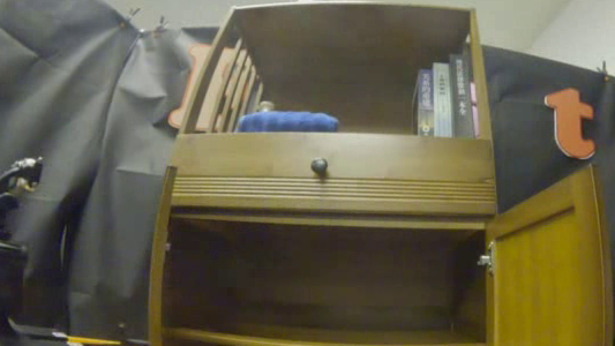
Please compare the brown wooden shoe cabinet @ column 329, row 187 and pixel column 529, row 293 and say which is nearer to the camera.
pixel column 529, row 293
Any idea how far the blue cloth @ column 286, row 121 is from pixel column 195, row 99?
20.8 centimeters
What's the z-distance of the blue cloth @ column 286, row 121 from the camera?
65.5 centimeters
Depth check: is pixel column 195, row 99 in front of pixel column 246, row 29 from the camera's point of view?
yes
How far is pixel column 152, row 195 from where the picture was taken?
94.1 centimeters
